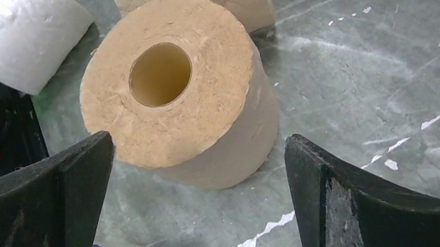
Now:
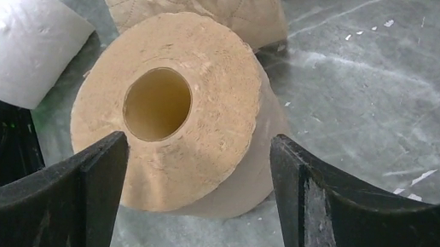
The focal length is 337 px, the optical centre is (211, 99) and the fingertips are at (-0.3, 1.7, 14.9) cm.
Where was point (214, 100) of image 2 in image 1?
[212, 69]
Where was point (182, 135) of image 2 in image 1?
[184, 100]
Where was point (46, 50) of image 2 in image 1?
[49, 38]
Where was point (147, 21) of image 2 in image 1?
[149, 3]
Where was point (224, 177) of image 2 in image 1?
[222, 133]
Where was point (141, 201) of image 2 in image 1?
[147, 159]
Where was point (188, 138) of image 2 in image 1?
[188, 102]
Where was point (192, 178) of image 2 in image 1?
[193, 136]
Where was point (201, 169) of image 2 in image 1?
[201, 128]
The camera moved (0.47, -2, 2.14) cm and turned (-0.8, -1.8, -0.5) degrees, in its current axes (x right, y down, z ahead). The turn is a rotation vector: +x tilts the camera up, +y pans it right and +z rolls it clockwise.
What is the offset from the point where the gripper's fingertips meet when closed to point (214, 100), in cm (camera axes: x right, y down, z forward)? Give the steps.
In image 1: (212, 69)
Lens distortion: small
With the camera's turn undone = (212, 69) rotated by (0.8, 1.8, 0.5) degrees = (223, 64)
Disparity in y = 64 − 100 = -36 px
Pixels from centre = 64 − 99 = -35 px
Depth = (focal length × move down − pixels from centre × move ahead) / disparity = (337 × (-2) − (-35) × 2.14) / (-36) = (-674 − (-74.9)) / (-36) = -599.1 / (-36) = 16.6 cm
Right of the camera = (x − centre x) × depth / focal length = (214 − 211) × 16.6 / 337 = 0.1 cm
Down from the camera = (y − centre y) × depth / focal length = (100 − 99) × 16.6 / 337 = 0.0 cm
Offset = (right, down, depth) − fingertips = (0.1, 0.0, 16.6) − (-0.3, 1.7, 14.9) = (0.4, -1.7, 1.7) cm
If I closed now, would that point be between the fingertips? no
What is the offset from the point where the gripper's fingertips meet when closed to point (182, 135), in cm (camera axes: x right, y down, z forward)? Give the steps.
In image 1: (184, 100)
Lens distortion: small
With the camera's turn undone = (184, 100) rotated by (0.8, 1.8, 0.5) degrees = (195, 95)
Disparity in y = 95 − 135 = -40 px
Pixels from centre = 95 − 99 = -4 px
Depth = (focal length × move down − pixels from centre × move ahead) / disparity = (337 × (-2) − (-4) × 2.14) / (-40) = (-674 − (-8.56)) / (-40) = -665.44 / (-40) = 16.6 cm
Right of the camera = (x − centre x) × depth / focal length = (182 − 211) × 16.6 / 337 = -1.4 cm
Down from the camera = (y − centre y) × depth / focal length = (135 − 99) × 16.6 / 337 = 1.8 cm
Offset = (right, down, depth) − fingertips = (-1.4, 1.8, 16.6) − (-0.3, 1.7, 14.9) = (-1.1, 0.1, 1.7) cm
If I closed now, would that point be between the fingertips? maybe
